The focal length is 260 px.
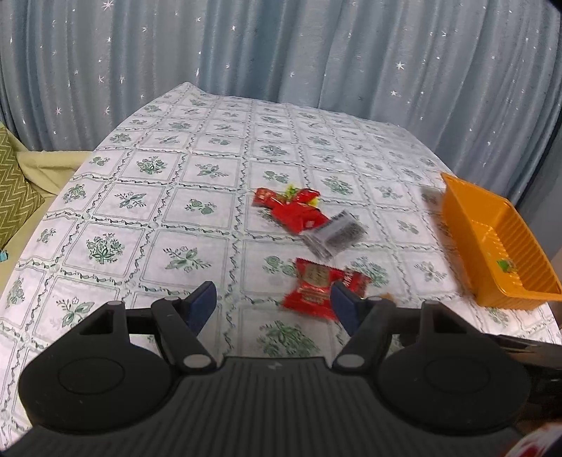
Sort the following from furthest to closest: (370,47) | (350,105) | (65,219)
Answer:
1. (350,105)
2. (370,47)
3. (65,219)

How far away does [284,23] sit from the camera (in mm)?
629

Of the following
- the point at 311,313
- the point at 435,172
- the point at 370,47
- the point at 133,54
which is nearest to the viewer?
the point at 311,313

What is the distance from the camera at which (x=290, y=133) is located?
1.797 feet

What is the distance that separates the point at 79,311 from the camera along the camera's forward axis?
187mm

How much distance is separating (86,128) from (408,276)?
3.604ft

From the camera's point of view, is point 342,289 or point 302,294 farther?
point 302,294

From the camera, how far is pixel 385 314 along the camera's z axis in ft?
0.282

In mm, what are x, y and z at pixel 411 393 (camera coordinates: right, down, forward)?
(31, 39, 44)

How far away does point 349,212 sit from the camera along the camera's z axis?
33.9 cm

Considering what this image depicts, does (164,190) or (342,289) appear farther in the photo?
(164,190)

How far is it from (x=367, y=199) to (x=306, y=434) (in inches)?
15.78

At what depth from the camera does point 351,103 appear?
2.685ft

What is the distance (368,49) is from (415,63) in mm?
163

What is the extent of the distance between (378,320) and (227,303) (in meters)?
0.176

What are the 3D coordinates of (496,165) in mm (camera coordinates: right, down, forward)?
(1127, -289, 948)

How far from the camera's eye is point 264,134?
52.4cm

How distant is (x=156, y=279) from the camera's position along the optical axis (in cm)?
23.6

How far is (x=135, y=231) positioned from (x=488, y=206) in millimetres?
611

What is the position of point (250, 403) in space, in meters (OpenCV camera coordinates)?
(-0.005, 0.039, 0.046)

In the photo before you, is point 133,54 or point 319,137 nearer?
point 319,137

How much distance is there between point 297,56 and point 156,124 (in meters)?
0.458

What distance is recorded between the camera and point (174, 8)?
0.542 meters
